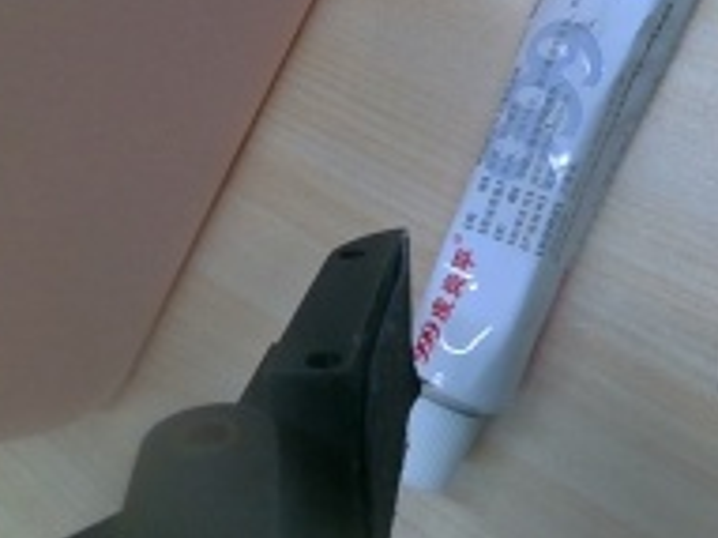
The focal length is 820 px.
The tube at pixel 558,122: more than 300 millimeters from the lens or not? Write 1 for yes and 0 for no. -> 0
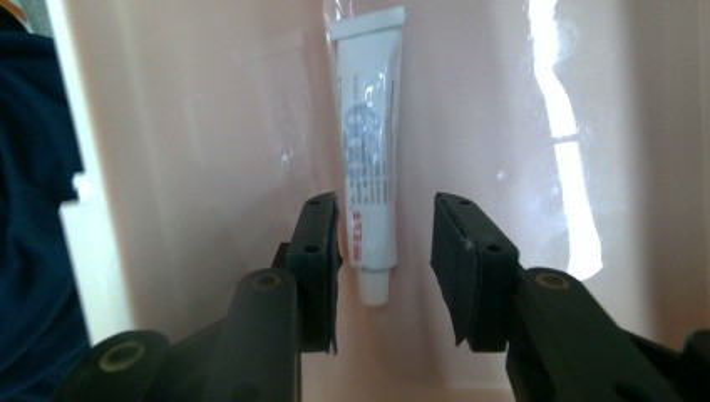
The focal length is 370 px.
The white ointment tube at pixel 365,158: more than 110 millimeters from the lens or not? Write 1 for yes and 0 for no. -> 1
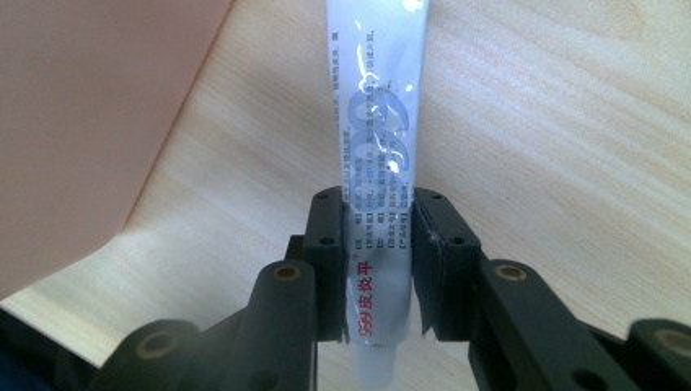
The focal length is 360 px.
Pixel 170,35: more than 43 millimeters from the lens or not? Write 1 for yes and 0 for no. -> 1
